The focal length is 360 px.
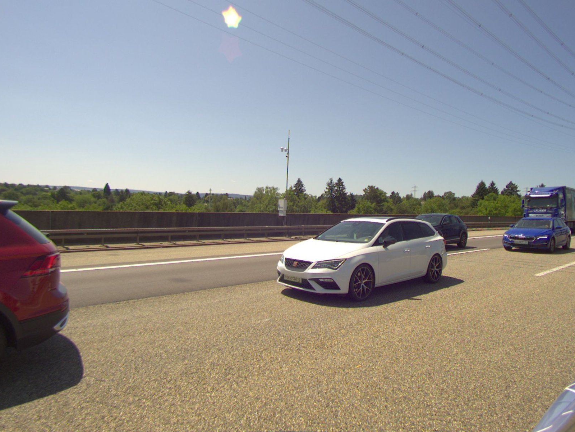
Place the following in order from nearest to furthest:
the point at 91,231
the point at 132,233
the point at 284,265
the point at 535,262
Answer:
the point at 284,265 < the point at 535,262 < the point at 91,231 < the point at 132,233

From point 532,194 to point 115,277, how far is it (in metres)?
32.9

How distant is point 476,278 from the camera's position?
8342 mm

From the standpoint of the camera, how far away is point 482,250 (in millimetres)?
14957

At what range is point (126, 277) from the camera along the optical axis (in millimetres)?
8075

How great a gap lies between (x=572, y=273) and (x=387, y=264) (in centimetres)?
612

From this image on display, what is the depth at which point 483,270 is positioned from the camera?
9.58 meters

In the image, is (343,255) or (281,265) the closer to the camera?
(343,255)

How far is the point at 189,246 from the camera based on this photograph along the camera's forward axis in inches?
597

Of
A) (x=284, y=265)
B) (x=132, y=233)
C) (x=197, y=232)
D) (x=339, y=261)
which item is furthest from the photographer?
(x=197, y=232)

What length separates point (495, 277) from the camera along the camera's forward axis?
27.9ft

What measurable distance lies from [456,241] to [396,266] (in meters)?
10.8

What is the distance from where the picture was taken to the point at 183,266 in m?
9.80

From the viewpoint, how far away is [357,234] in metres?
8.10

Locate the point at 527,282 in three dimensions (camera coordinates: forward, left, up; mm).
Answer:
(7914, -5344, -1417)

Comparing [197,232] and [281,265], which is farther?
[197,232]

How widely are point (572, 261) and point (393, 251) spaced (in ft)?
29.4

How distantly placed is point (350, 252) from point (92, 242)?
40.5 ft

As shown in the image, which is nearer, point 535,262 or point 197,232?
point 535,262

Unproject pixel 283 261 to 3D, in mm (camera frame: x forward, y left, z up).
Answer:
(6705, 83, -810)

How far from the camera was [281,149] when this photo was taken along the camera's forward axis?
2041 cm

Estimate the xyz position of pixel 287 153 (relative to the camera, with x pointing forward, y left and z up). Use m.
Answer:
(20.48, -0.01, 3.47)

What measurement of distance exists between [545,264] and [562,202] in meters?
22.8
